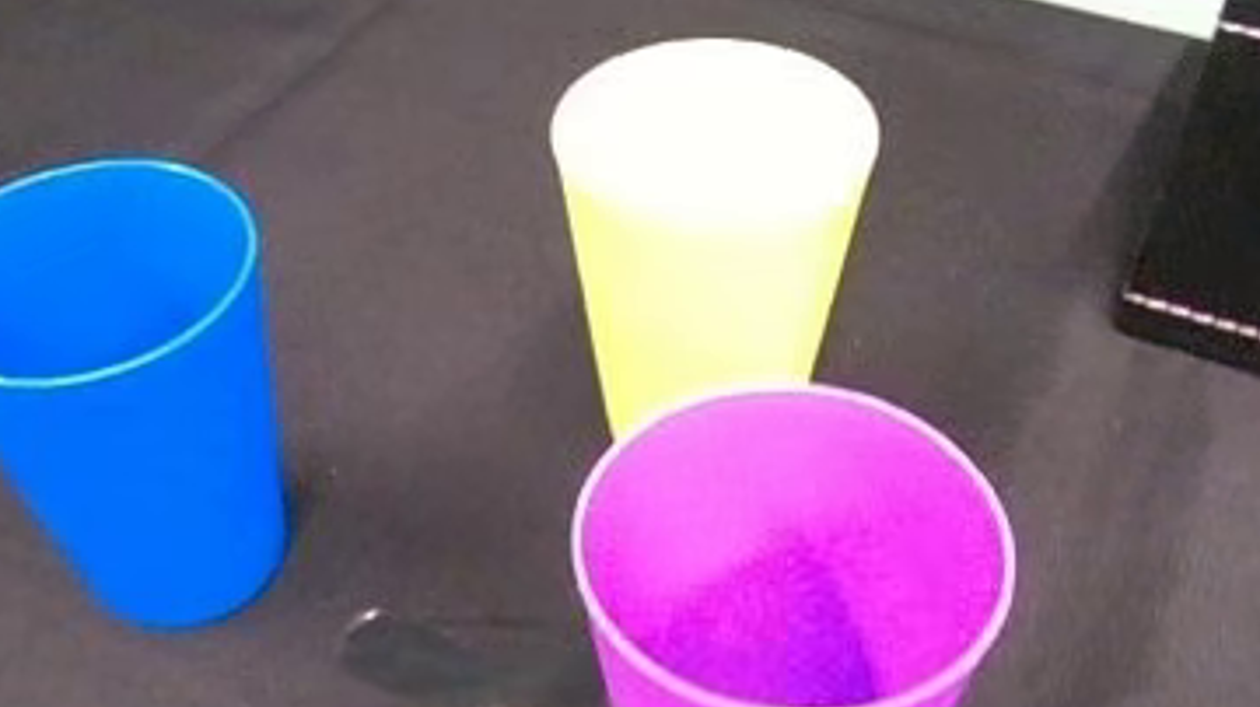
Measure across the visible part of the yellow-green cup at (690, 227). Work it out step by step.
Real span ≈ 5.6 cm
Opposite edges: (577, 251), (861, 192)
Span in the image = sqrt((861 - 577)^2 + (251 - 192)^2) = 290 px
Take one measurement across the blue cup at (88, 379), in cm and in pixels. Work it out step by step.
Real span ≈ 9.0 cm
Opposite edges: (67, 164), (111, 607)
Span in the image = sqrt((111 - 67)^2 + (607 - 164)^2) = 445 px
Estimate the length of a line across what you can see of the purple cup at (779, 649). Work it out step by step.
Real span ≈ 5.9 cm
Opposite edges: (610, 693), (1010, 590)
Span in the image = sqrt((1010 - 610)^2 + (693 - 590)^2) = 413 px
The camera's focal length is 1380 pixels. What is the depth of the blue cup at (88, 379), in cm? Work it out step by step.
Depth = focal length * real span / span in the image = 1380 * 9.0 / 445 = 27.9 cm
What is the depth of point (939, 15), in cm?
44.8
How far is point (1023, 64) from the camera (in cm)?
42.8
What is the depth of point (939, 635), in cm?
22.4
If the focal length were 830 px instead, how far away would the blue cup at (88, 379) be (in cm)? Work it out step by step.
Depth = focal length * real span / span in the image = 830 * 9.0 / 445 = 16.8 cm
